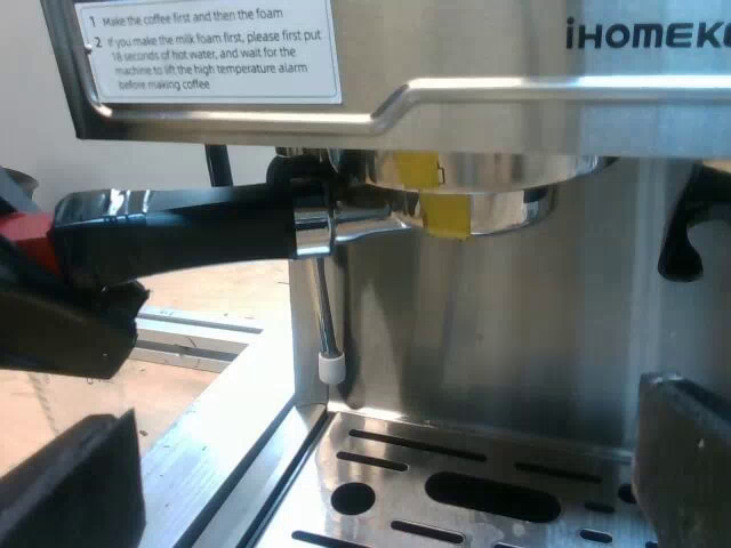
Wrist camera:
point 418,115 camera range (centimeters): 16
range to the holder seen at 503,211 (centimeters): 21
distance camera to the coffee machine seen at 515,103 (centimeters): 15
